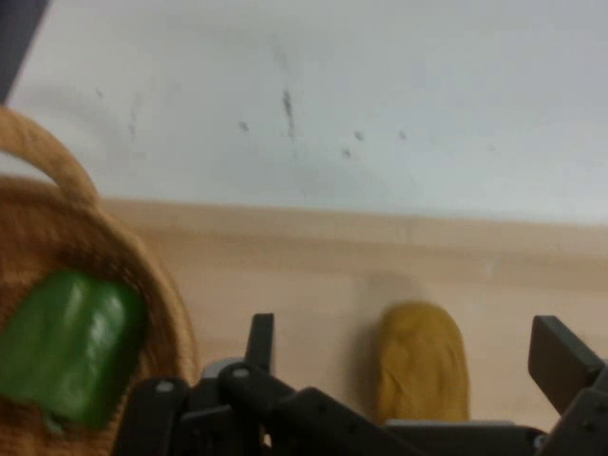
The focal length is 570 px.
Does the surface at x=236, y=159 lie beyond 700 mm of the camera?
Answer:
No
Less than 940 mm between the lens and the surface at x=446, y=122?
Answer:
Yes
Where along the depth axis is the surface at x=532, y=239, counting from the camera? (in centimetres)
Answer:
36.5 cm
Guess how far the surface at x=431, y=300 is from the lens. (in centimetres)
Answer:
35.8 cm
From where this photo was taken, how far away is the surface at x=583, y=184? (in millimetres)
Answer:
377 mm
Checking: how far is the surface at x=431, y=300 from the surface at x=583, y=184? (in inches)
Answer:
5.0 in
